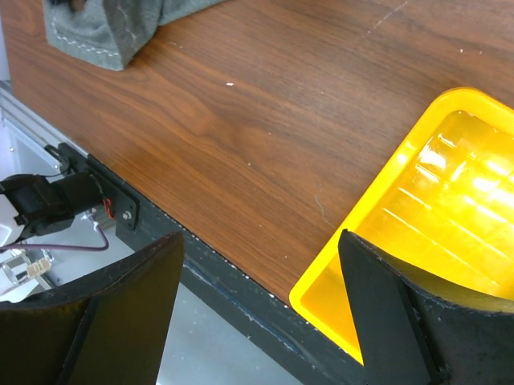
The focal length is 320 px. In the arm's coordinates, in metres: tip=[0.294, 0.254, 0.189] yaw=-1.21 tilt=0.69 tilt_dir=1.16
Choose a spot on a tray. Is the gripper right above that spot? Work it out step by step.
Tray: at (434, 192)
Spot straight below the gripper: (360, 150)
Offset right in the picture ≈ 0.066 m
Offset up in the picture ≈ -0.027 m
Picture right, in the arm's axes = (cos(yaw), sin(yaw)) = (cos(-1.21), sin(-1.21)) = (0.353, -0.936)
Picture up, in the arm's axes = (-sin(yaw), cos(yaw)) = (0.936, 0.353)
Move = offset right × picture right + offset up × picture up = 0.066 × (0.353, -0.936) + (-0.027) × (0.936, 0.353) = (-0.002, -0.071) m
New position = tip + move = (0.294, 0.254) + (-0.002, -0.071) = (0.292, 0.183) m
Length of the move = √((-0.002)² + (-0.071)²) = 0.071 m
Lined up (within 0.02 m)? 0.071 ≥ 0.02, so no
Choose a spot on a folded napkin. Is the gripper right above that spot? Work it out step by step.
Folded napkin: at (96, 32)
Spot straight below the gripper: (360, 150)
Offset right in the picture ≈ -0.340 m
Offset up in the picture ≈ 0.109 m
Picture right, in the arm's axes = (cos(yaw), sin(yaw)) = (cos(-1.21), sin(-1.21)) = (0.353, -0.936)
Picture up, in the arm's axes = (-sin(yaw), cos(yaw)) = (0.936, 0.353)
Move = offset right × picture right + offset up × picture up = -0.340 × (0.353, -0.936) + 0.109 × (0.936, 0.353) = (-0.018, 0.357) m
New position = tip + move = (0.294, 0.254) + (-0.018, 0.357) = (0.276, 0.611) m
Length of the move = √((-0.018)² + 0.357²) = 0.357 m
Lined up (within 0.02 m)? 0.357 ≥ 0.02, so no
